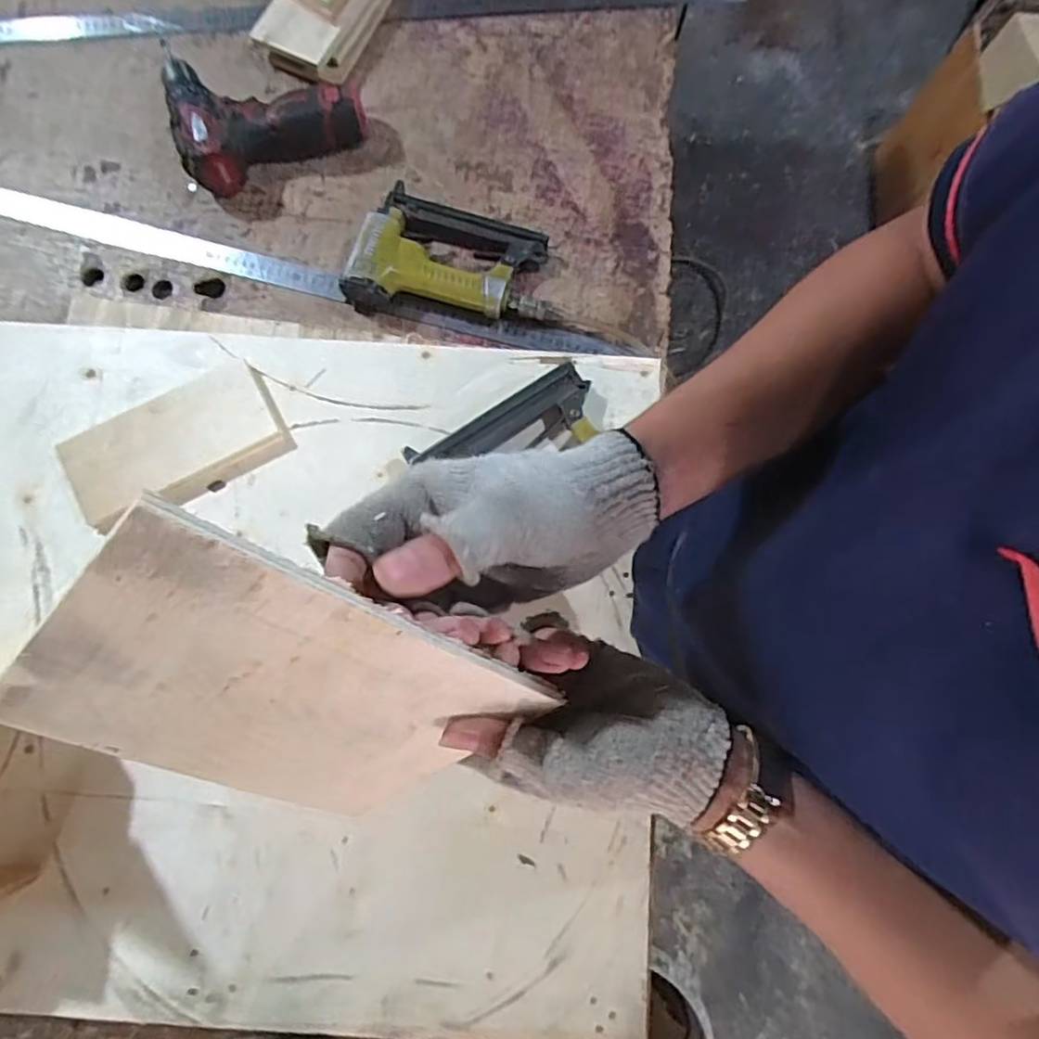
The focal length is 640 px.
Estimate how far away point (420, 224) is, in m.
0.671
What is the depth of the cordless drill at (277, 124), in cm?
72.5
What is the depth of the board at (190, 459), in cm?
63.4
